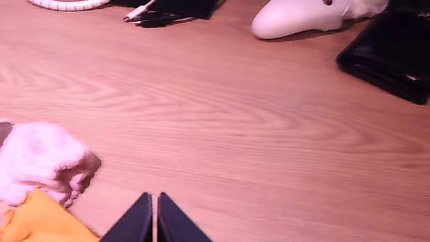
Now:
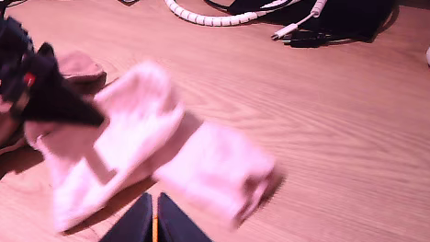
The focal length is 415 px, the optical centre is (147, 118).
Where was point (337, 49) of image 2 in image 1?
[181, 27]
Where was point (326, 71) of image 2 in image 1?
[174, 47]
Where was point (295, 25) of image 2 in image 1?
[143, 7]
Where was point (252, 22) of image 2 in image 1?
[104, 6]
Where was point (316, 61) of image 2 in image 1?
[164, 39]
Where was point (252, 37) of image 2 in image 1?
[105, 20]
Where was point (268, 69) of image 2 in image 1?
[123, 49]
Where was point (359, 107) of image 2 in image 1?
[203, 76]
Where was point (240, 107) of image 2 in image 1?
[100, 87]
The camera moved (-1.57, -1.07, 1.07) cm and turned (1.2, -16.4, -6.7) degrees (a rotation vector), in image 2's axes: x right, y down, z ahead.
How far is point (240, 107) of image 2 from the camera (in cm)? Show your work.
In image 1: (100, 87)
Lens distortion: small
Corrected for the turn = (100, 87) rotated by (-1.2, 16.4, 6.7) degrees = (223, 97)
Shift in x = 223 − 240 = -17 px
Pixels from centre = 223 − 147 = 76 px
Depth = (focal length × move right − pixels from centre × move ahead) ÷ shift = (415 × (-1.57) − 76 × 1.07) ÷ (-17) = (-651.55 − 81.32) ÷ (-17) = -732.87 ÷ (-17) = 43.1 cm
